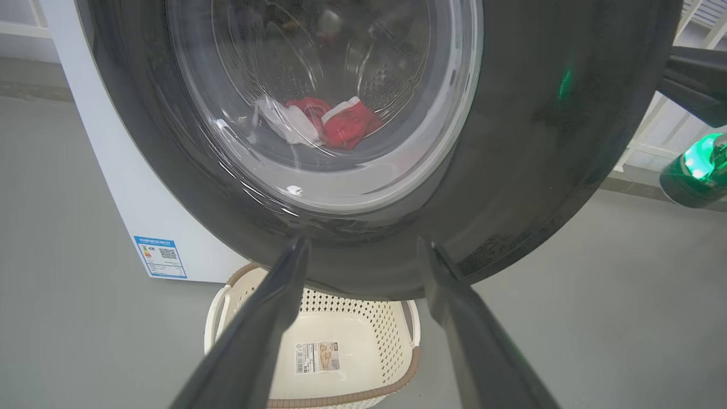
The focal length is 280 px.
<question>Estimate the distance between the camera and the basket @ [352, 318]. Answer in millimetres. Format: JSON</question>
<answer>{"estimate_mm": 606}</answer>
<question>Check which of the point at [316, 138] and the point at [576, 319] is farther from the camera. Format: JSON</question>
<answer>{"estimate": "point at [576, 319]"}</answer>
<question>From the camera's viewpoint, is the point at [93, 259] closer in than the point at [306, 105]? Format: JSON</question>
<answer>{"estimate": false}</answer>
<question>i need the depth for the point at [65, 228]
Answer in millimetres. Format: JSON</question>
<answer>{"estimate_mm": 656}</answer>
